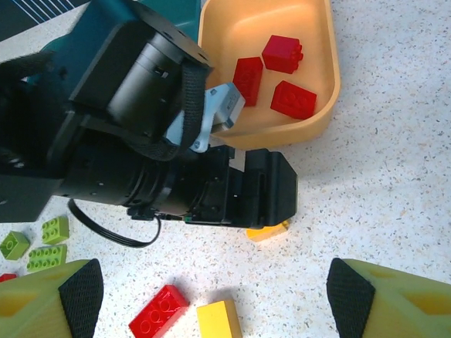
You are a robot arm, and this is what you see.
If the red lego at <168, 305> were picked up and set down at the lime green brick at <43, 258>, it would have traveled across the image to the left.
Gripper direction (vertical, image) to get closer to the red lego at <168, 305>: down.
